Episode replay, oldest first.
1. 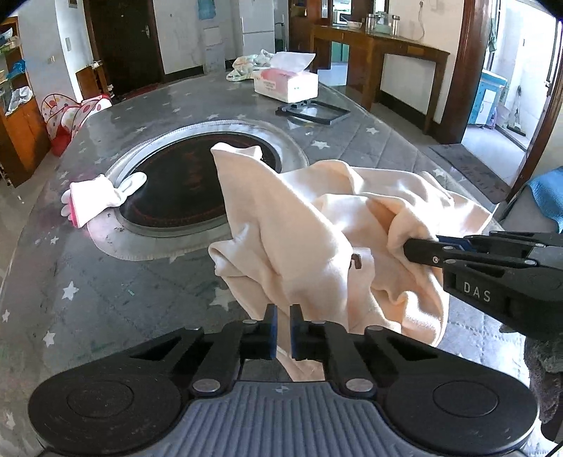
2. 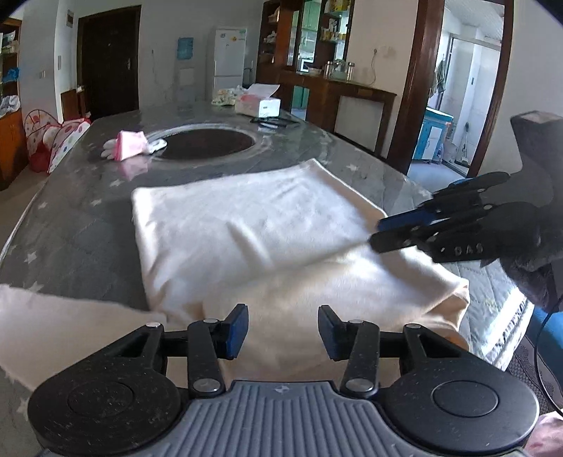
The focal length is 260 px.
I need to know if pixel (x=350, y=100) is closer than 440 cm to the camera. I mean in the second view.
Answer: yes
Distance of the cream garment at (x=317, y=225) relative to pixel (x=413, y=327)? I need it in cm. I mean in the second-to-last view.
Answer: approx 10.1 cm
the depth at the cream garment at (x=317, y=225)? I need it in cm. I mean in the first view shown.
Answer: Maybe 16.9 cm.
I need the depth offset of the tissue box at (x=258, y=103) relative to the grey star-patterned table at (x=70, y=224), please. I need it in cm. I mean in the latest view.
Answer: That's about 41.8 cm.
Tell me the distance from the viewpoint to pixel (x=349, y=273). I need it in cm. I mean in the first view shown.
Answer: Roughly 18.3 cm from the viewpoint.
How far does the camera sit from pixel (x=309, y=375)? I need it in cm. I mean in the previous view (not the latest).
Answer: 16.4 cm, roughly.
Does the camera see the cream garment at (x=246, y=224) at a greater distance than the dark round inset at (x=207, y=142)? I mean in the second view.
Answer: no
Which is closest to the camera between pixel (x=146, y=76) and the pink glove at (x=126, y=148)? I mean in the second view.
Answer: The pink glove at (x=126, y=148) is closer to the camera.
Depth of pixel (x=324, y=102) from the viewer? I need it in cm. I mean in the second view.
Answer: Roughly 166.8 cm from the viewpoint.
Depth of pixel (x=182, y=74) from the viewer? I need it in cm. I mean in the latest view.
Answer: 333.8 cm from the camera.
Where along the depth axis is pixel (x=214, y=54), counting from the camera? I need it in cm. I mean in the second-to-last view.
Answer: Maybe 306.1 cm.
